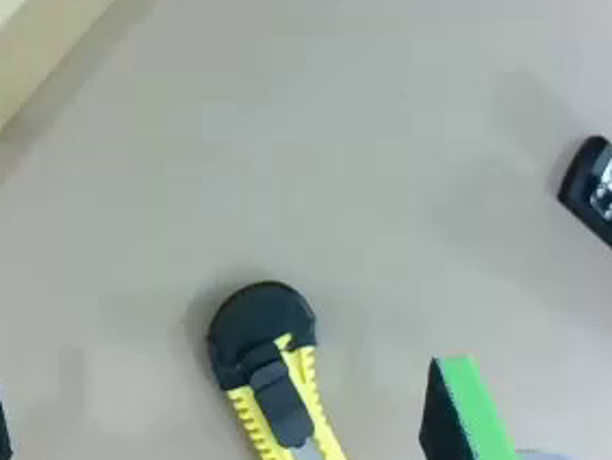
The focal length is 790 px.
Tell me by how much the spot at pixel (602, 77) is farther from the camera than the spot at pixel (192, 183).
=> Something like 5.0 cm.
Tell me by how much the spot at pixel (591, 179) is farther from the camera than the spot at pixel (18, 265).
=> Something like 5.1 cm.
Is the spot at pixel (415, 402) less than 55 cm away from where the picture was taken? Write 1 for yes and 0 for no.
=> 1
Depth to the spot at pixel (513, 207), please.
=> Close to 29.4 cm.
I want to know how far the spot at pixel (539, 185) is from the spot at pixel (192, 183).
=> Close to 13.5 cm.
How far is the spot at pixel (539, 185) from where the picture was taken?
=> It's about 29.8 cm away.
